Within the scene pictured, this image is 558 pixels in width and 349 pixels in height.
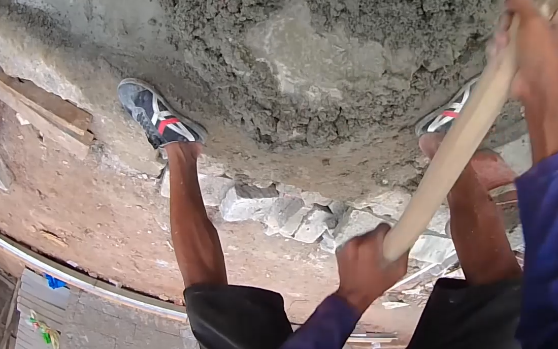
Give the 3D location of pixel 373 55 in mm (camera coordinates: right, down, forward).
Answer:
(185, -241, 577)

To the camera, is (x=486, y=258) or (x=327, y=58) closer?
(x=486, y=258)

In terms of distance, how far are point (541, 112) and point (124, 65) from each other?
84.8cm

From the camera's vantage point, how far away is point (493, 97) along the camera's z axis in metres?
0.252

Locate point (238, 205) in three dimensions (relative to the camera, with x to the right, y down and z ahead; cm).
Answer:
(-16.8, 12.7, 129.0)

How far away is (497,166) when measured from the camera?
2.443 feet

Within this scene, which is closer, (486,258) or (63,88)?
(486,258)

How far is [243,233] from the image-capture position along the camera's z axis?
63.90 inches

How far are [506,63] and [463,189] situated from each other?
1.142 ft

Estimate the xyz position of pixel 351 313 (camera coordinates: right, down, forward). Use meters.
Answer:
(0.089, 0.187, 0.382)

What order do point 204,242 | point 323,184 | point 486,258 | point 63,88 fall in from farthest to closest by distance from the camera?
1. point 323,184
2. point 63,88
3. point 204,242
4. point 486,258

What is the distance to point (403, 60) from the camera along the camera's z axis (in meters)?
0.557

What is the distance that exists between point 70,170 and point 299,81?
1301mm

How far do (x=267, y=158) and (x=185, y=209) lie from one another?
325mm

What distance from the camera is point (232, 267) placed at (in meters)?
2.051

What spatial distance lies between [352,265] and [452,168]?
17.8 centimetres

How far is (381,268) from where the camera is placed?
14.46 inches

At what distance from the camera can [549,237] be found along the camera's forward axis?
0.208 metres

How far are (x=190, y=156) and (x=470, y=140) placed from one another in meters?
0.629

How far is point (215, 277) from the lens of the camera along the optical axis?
0.577m

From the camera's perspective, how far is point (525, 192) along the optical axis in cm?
24.2

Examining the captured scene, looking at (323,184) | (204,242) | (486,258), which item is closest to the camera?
(486,258)
